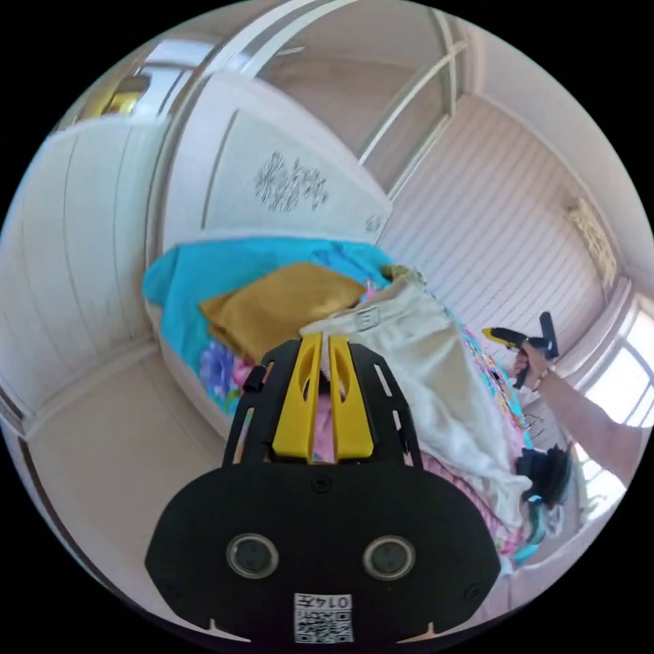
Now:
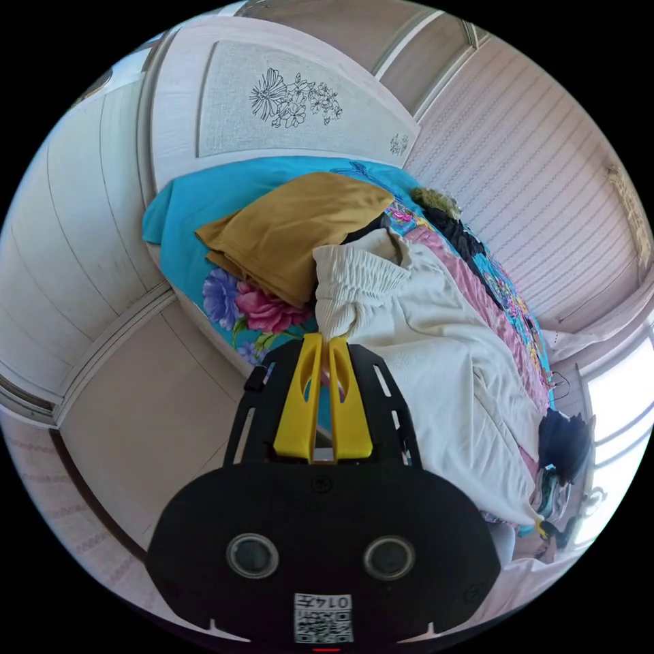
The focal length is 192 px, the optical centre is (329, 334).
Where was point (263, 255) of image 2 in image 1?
[258, 334]
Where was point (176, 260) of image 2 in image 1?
[179, 323]
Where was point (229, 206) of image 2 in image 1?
[229, 284]
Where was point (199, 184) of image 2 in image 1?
[203, 257]
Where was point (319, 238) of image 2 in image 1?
[302, 325]
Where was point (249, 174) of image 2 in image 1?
[245, 254]
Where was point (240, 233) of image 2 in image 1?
[239, 312]
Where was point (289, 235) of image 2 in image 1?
[279, 320]
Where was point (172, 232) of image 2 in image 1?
[177, 297]
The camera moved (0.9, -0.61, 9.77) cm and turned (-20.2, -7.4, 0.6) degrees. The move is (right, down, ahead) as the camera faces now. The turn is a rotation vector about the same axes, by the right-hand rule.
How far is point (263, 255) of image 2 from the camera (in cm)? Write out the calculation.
In image 1: (258, 334)
Lens distortion: too large to triangulate
Estimated depth: about 31.4 cm
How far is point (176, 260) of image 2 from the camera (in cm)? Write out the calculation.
In image 1: (179, 323)
Lens distortion: too large to triangulate
Estimated depth: about 35.7 cm
